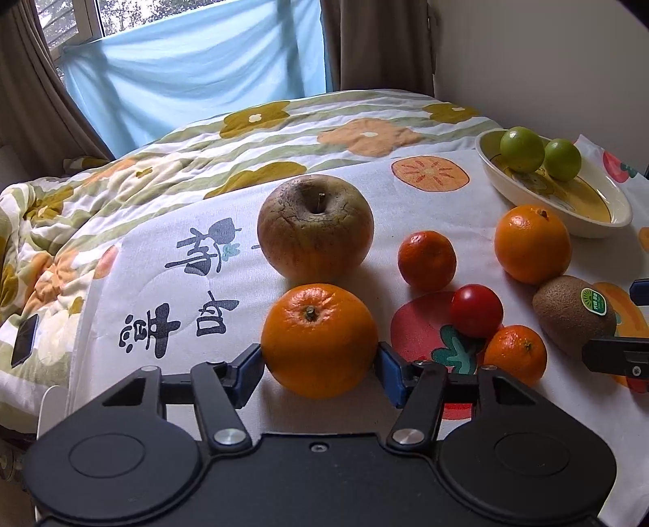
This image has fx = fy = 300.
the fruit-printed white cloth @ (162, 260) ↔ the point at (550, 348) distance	0.308 m
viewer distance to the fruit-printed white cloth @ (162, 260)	0.244 m
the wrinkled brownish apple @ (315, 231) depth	0.162 m
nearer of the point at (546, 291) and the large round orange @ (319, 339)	the large round orange @ (319, 339)
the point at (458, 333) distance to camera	0.167 m
